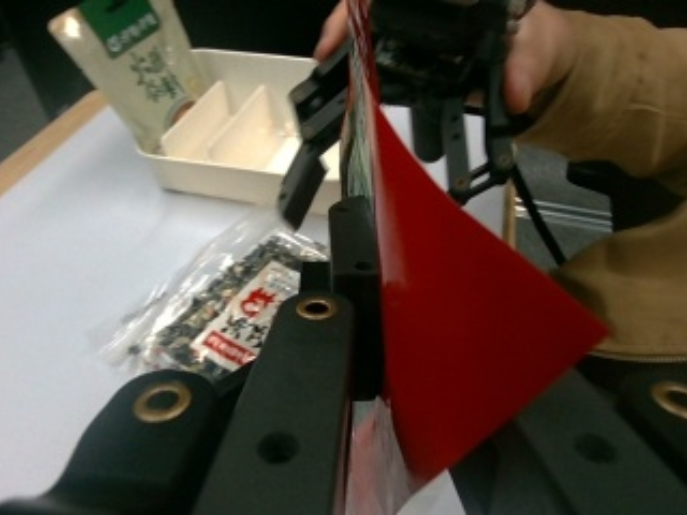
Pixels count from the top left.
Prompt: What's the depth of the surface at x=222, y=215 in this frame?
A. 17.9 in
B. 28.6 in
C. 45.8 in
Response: A. 17.9 in

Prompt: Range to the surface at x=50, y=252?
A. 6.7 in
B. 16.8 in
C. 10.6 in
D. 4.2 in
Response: B. 16.8 in

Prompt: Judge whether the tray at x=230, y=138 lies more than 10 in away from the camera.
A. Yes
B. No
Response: A. Yes

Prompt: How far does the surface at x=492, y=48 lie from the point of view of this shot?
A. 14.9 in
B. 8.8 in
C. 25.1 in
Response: B. 8.8 in

